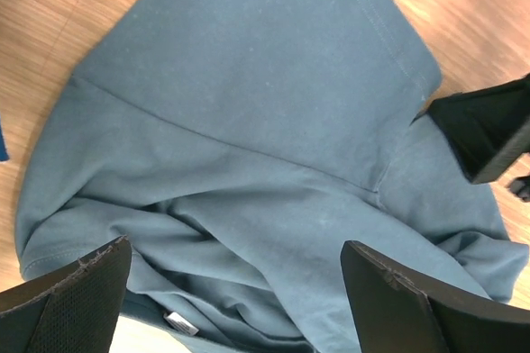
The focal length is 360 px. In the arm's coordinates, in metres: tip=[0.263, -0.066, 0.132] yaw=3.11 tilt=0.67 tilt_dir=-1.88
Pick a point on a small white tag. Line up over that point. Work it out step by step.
Small white tag: pixel (175, 320)
Going straight down, the gripper lands at: (205, 189)
Offset right in the image ≈ -0.027 m
Offset up in the image ≈ -0.094 m
Image right, in the arm's axes = (cos(yaw), sin(yaw)) = (cos(3.11), sin(3.11)) = (-1.000, 0.032)
Image up, in the arm's axes = (-sin(yaw), cos(yaw)) = (-0.032, -1.000)
Move = offset right × image right + offset up × image up = -0.027 × (-1.000, 0.032) + (-0.094) × (-0.032, -1.000) = (0.030, 0.093) m
New position = tip + move = (0.263, -0.066) + (0.030, 0.093) = (0.293, 0.027) m
Length of the move = √(0.030² + 0.093²) = 0.098 m
Already lined up (within 0.02 m)? 0.098 ≥ 0.02, so no
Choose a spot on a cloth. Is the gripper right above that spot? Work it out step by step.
Cloth: pixel (234, 132)
Going straight down, the gripper lands at: (205, 189)
Offset right in the image ≈ 0.022 m
Offset up in the image ≈ 0.042 m
Image right, in the arm's axes = (cos(yaw), sin(yaw)) = (cos(3.11), sin(3.11)) = (-1.000, 0.032)
Image up, in the arm's axes = (-sin(yaw), cos(yaw)) = (-0.032, -1.000)
Move = offset right × image right + offset up × image up = 0.022 × (-1.000, 0.032) + 0.042 × (-0.032, -1.000) = (-0.023, -0.041) m
New position = tip + move = (0.263, -0.066) + (-0.023, -0.041) = (0.240, -0.107) m
Length of the move = √((-0.023)² + (-0.041)²) = 0.047 m
Lined up (within 0.02 m)? 0.047 ≥ 0.02, so no
